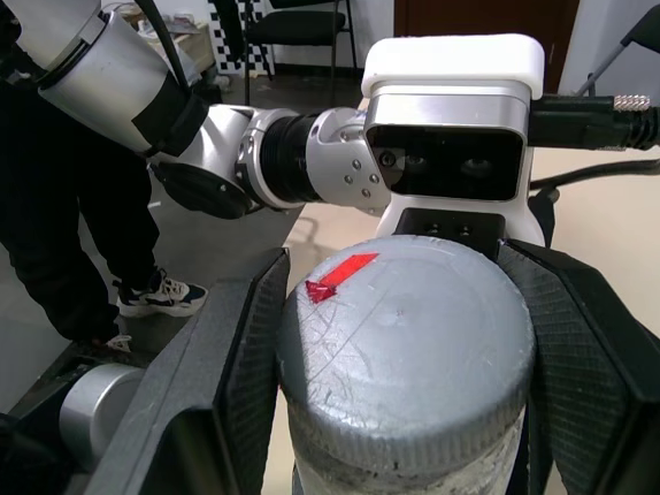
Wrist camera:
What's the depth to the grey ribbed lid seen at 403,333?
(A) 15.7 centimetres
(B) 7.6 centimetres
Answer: B
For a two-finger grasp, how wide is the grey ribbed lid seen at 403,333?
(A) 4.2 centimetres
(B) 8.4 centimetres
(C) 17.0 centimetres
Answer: A
